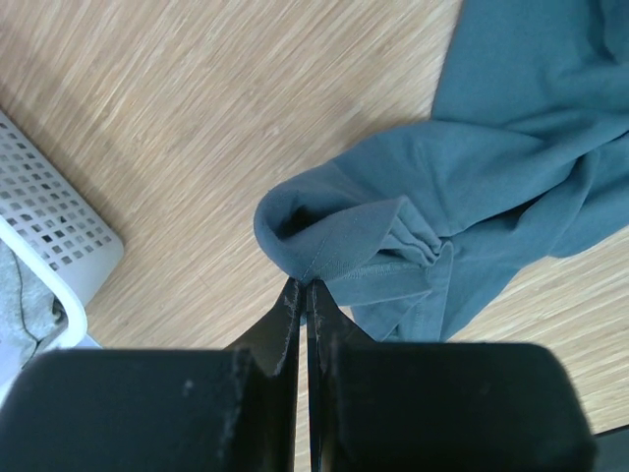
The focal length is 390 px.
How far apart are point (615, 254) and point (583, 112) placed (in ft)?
0.37

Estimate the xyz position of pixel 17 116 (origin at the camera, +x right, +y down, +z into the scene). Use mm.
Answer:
(-268, -109, 343)

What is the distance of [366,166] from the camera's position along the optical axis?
26.5 cm

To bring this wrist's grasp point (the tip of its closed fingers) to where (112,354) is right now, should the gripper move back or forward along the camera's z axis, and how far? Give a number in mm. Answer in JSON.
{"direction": "back", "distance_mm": 115}

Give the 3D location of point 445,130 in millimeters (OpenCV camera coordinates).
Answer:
(84, -69, 248)

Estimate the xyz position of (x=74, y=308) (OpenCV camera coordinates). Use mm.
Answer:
(-171, 50, 272)

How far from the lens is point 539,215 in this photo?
236mm

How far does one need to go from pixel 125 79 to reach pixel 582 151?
327 mm

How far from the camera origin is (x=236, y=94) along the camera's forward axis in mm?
290

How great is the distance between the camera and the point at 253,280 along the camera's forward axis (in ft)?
1.17

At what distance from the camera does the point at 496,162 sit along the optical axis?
242 millimetres

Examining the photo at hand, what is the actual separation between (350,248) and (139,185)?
9.82 inches

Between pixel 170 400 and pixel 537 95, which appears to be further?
pixel 537 95

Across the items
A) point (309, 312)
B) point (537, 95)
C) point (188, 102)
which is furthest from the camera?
point (188, 102)

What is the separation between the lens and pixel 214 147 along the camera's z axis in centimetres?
31.1

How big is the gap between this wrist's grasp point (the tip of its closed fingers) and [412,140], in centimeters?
14.7

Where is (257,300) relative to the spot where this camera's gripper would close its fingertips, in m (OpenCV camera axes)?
(-0.051, 0.040, 0.215)

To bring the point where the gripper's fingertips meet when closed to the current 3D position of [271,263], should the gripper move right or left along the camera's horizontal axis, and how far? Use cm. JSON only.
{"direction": "left", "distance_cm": 3.6}

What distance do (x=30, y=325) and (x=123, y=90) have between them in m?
0.20

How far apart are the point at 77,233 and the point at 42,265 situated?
62mm

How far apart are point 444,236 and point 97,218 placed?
0.30 m

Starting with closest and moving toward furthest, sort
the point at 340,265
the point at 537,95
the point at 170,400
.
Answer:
the point at 170,400 < the point at 340,265 < the point at 537,95

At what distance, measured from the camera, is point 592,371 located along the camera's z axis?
315 millimetres

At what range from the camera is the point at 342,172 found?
0.873 feet

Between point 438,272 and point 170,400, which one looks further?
point 438,272

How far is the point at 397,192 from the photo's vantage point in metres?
0.27

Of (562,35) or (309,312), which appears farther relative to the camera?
(562,35)
